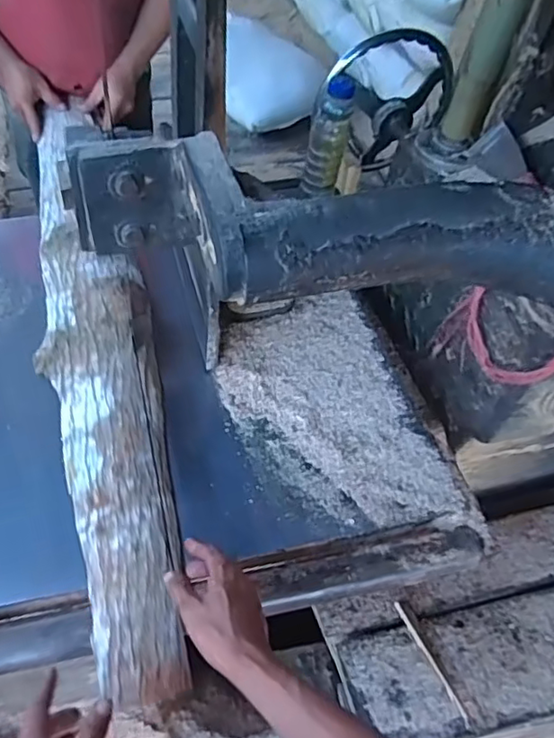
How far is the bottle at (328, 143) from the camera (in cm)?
98.0
